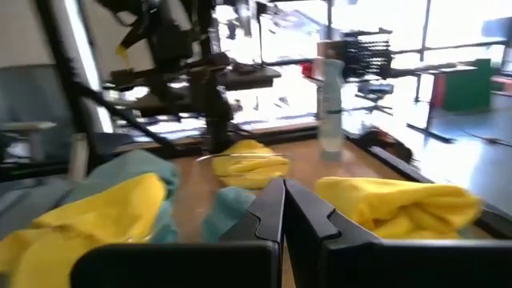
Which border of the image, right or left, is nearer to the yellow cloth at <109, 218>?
Left.
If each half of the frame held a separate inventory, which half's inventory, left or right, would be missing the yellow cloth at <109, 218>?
Right.
